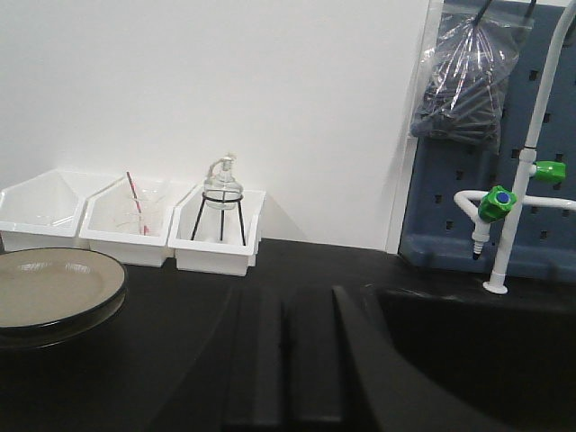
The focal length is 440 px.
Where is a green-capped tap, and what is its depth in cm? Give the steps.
Position in the image: (499, 202)
Edges: (482, 219), (509, 192)
Apparent span = √((509 - 482)² + (219 - 192)²) = 38 px
Actual span ≈ 5.5 cm
Distance = focal length × actual span / apparent span = 440 × 5.5 / 38 = 63.7 cm
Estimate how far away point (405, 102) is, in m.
0.94
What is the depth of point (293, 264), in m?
0.91
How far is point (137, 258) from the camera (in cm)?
82.5
